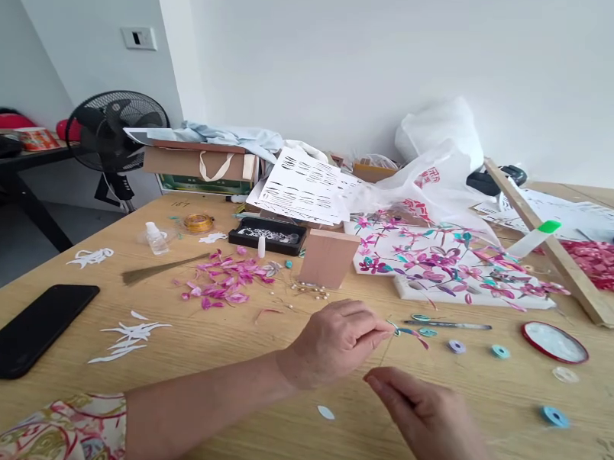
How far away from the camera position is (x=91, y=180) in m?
1.171

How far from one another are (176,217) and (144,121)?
0.629m

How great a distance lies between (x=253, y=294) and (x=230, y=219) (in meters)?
0.297

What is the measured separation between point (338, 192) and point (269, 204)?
0.243 meters

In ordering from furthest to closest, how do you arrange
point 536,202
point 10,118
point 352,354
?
point 10,118 → point 536,202 → point 352,354

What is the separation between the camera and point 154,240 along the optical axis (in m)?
0.438

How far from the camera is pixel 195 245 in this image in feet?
1.645

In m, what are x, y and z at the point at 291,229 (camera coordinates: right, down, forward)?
(-0.042, -0.003, 0.602)

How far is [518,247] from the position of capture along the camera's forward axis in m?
0.582

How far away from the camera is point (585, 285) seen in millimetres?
532

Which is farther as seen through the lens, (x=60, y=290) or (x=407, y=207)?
(x=407, y=207)

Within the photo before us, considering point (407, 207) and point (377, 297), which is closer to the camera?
point (377, 297)

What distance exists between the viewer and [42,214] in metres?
0.960

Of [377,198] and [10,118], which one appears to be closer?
[377,198]

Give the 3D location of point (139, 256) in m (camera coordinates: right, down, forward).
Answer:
(-0.343, 0.072, 0.459)

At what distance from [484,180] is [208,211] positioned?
1032mm

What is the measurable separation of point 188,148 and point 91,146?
60.6 centimetres

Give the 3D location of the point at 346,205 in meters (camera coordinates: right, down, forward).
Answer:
(0.103, -0.088, 0.657)

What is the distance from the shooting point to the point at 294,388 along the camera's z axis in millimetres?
220

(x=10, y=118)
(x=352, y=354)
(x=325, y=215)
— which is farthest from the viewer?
(x=10, y=118)

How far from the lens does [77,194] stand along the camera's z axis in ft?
4.075

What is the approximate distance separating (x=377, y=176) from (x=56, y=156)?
1.209 meters

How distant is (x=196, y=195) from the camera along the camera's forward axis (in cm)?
72.3
